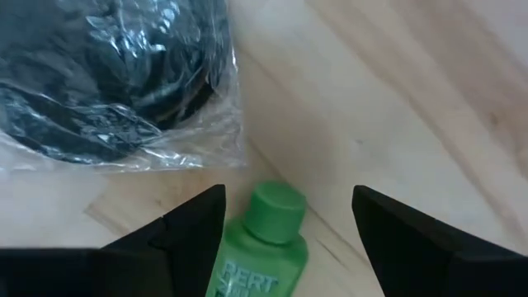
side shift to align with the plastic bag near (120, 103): Left 6 cm.
